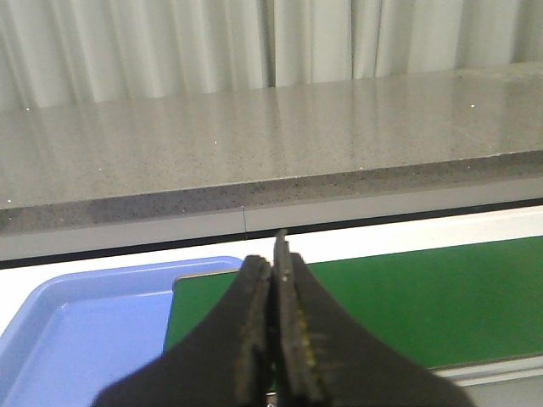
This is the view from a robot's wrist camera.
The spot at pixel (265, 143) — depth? approximately 70.1 centimetres
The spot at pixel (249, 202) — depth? approximately 58.9 centimetres
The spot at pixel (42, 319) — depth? approximately 47.9 centimetres
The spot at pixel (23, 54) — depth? approximately 97.8 centimetres
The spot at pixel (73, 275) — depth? approximately 51.6 centimetres
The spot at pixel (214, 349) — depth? approximately 6.5 centimetres
